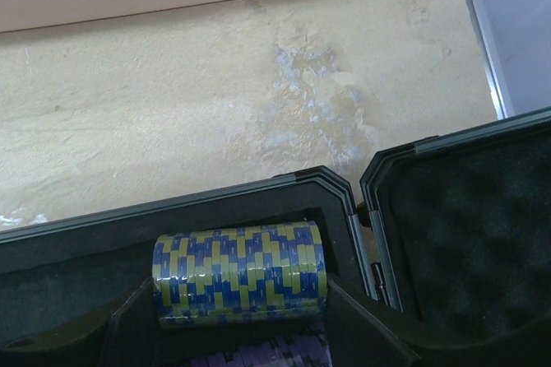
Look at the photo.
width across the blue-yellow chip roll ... 0.034 m
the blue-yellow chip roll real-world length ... 0.061 m
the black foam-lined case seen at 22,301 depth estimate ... 0.161 m
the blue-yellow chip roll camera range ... 0.126 m
